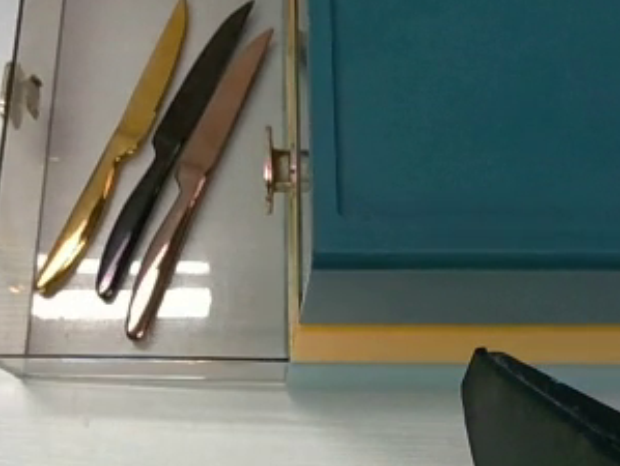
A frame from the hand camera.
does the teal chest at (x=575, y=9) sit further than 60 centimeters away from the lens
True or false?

False

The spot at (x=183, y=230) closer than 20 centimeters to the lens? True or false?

False

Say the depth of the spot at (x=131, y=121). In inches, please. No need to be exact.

20 inches

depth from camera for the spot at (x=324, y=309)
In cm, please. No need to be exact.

28 centimeters

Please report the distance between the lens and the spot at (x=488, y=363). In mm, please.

138 millimeters

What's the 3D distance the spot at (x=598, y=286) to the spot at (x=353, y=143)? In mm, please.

87 millimeters

